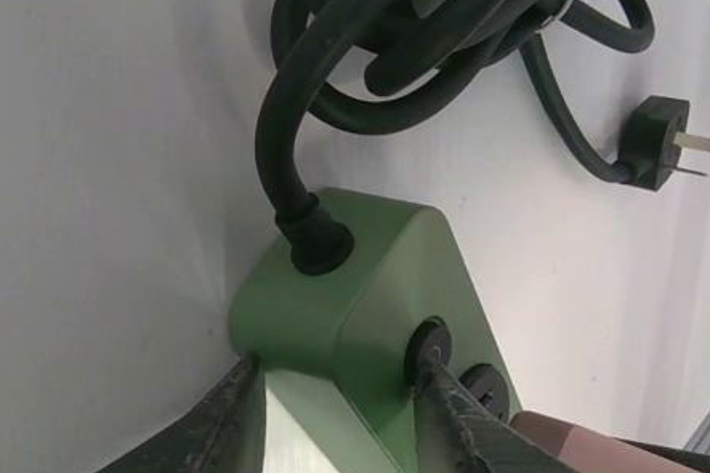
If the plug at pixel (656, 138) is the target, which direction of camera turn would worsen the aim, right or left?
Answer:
left
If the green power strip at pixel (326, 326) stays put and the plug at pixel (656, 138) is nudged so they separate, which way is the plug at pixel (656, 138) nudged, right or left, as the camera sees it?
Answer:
right
